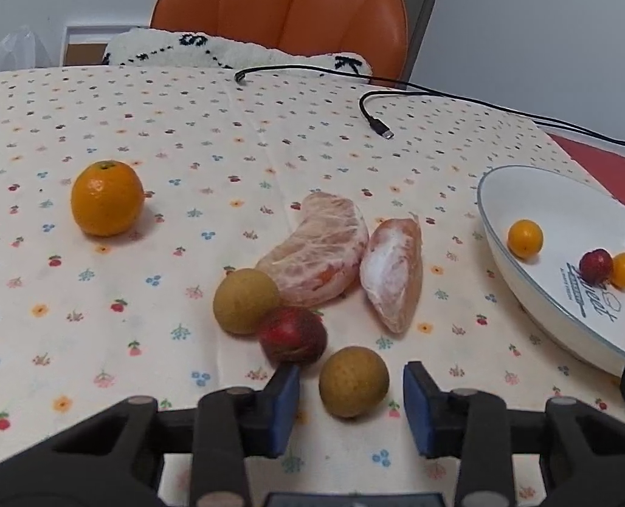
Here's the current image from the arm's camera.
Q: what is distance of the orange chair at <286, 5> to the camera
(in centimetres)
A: Around 78.5 centimetres.
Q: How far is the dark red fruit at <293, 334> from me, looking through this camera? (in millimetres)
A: Around 166 millimetres.
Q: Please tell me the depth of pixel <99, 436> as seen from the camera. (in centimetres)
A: Around 8.0 centimetres.
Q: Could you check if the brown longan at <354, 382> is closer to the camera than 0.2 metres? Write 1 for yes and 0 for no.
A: 1
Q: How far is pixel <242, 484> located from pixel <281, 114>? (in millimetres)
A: Around 351 millimetres.
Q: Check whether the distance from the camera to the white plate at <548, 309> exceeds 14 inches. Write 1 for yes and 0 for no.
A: 0
